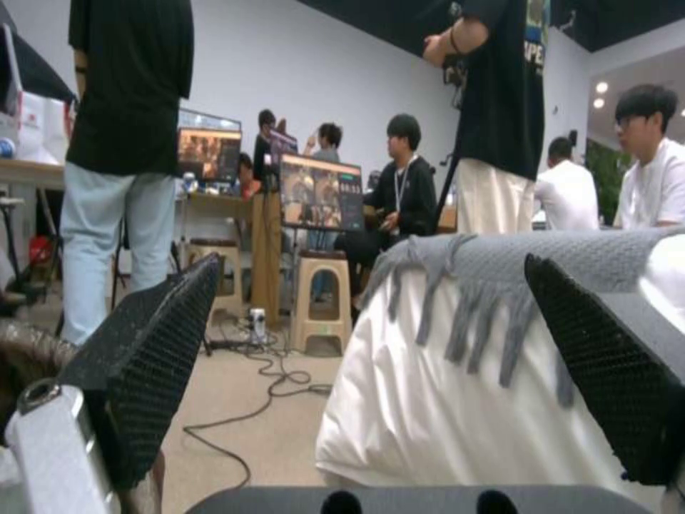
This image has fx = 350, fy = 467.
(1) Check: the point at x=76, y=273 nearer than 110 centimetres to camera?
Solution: no
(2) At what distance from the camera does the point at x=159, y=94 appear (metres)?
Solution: 1.489
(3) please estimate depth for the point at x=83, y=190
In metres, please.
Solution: 1.422
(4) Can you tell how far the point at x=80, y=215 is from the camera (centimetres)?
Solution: 142.7
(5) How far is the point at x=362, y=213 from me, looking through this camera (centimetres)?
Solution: 238.1
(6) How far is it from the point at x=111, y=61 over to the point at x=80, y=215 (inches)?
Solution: 19.0
